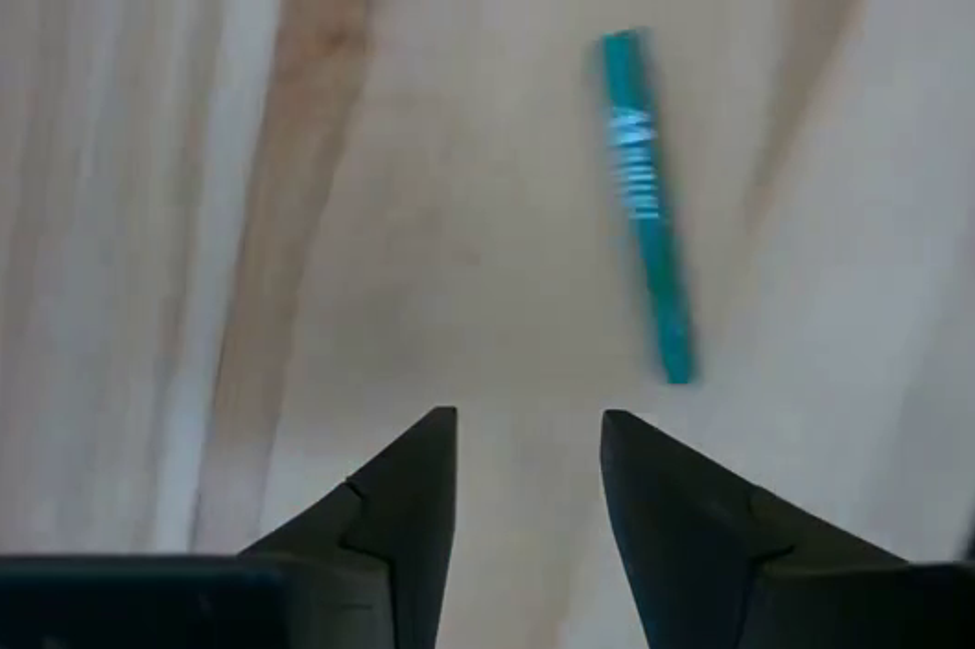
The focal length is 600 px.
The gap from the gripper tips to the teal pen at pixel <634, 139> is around 3 in.
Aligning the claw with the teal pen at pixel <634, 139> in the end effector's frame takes 1 in to the right and 2 in up.
